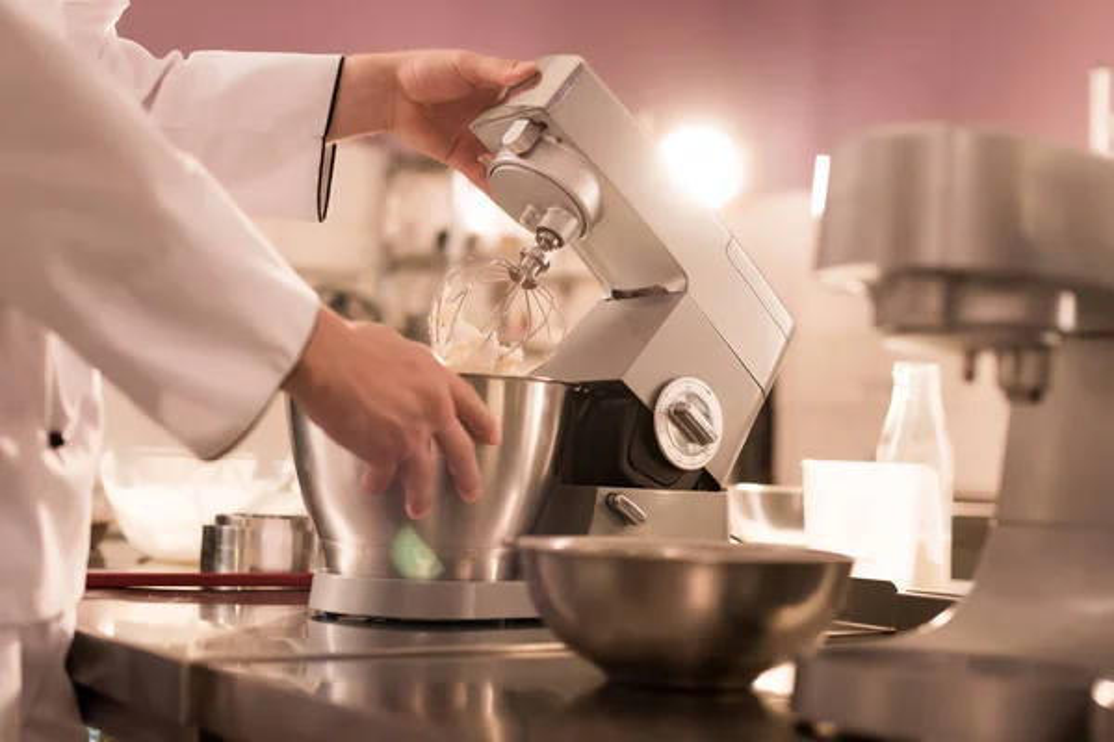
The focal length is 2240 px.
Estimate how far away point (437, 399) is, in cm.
158.0
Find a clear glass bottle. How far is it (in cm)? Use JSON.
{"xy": [929, 449], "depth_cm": 209.8}
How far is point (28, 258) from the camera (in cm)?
151.2
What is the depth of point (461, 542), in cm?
178.8
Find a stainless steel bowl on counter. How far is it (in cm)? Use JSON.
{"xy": [682, 603], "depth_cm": 142.9}
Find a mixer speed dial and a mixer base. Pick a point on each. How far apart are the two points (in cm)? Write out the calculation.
Mixer speed dial: pixel (687, 423), depth: about 187.0 cm
Mixer base: pixel (420, 600), depth: about 178.5 cm
Offset across the image: about 25.9 cm
Depth offset = 187.0 - 178.5 = 8.5 cm
Distance = sqrt(offset across the image^2 + depth offset^2) = sqrt(25.9^2 + 8.5^2) = 27.3 cm
